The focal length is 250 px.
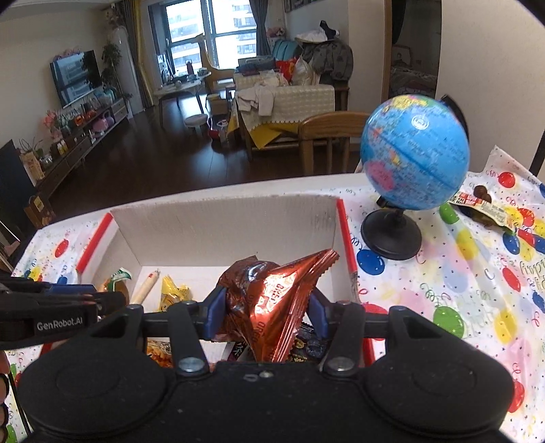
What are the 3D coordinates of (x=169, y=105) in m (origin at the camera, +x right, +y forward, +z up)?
(-1.637, 3.655, 2.106)

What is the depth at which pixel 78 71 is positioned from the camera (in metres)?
2.328

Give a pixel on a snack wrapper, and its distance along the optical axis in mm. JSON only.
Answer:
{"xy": [484, 209], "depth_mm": 330}

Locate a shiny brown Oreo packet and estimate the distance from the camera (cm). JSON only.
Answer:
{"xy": [273, 300], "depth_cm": 12.1}

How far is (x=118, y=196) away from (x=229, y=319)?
7.259 ft

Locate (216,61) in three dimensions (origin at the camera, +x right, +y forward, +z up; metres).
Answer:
(-0.938, 3.836, 3.112)

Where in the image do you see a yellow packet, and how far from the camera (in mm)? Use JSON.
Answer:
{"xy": [173, 293], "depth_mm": 267}

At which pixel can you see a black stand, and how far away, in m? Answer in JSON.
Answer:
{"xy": [391, 234], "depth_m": 0.336}

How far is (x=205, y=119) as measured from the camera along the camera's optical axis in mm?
2549

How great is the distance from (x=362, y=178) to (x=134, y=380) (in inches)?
19.38

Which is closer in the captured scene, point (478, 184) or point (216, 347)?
point (216, 347)

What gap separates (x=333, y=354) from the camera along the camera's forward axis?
0.061 meters

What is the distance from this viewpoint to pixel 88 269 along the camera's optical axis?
22.8cm

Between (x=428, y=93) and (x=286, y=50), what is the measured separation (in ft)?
6.288

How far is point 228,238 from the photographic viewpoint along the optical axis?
305mm

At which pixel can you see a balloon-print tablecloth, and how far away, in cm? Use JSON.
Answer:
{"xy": [460, 289], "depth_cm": 26.8}

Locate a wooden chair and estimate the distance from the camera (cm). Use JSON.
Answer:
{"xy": [327, 136], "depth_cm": 69.9}

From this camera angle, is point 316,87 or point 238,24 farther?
point 238,24

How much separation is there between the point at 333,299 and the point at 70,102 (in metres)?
3.909

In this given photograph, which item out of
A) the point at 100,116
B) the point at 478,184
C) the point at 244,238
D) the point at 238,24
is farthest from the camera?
the point at 238,24

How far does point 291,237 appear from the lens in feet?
0.977

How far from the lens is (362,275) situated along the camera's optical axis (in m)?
0.309

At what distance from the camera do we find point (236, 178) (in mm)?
1905
